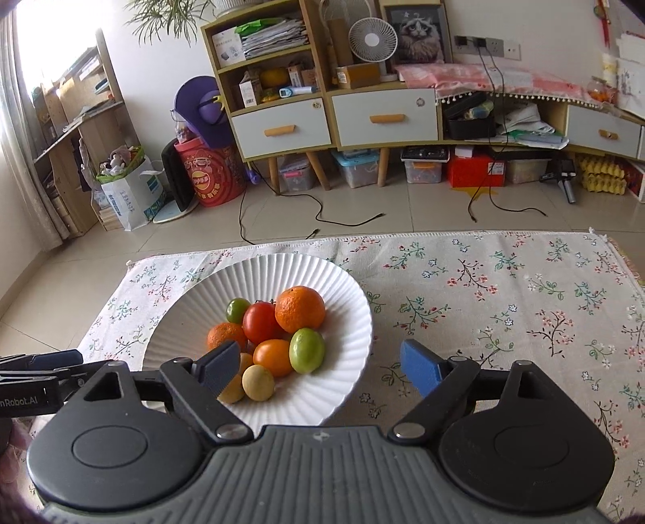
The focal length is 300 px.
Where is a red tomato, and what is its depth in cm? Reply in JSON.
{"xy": [261, 326], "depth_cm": 24.8}
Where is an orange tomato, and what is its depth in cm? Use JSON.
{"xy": [272, 353], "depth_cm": 22.9}
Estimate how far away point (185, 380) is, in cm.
7.5
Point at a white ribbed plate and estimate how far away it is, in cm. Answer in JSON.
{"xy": [303, 399], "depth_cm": 19.9}
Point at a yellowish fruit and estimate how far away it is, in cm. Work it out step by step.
Location: (258, 383)
Opposite edges: (245, 370), (271, 396)
Size in the image = √((271 − 245)² + (396 − 370)²) = 37 px
Physical size ≈ 2.7 cm
Depth = focal length × physical size / size in the image = 300 × 2.7 / 37 = 21.9 cm
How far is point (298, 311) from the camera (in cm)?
23.2
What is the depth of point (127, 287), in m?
0.41
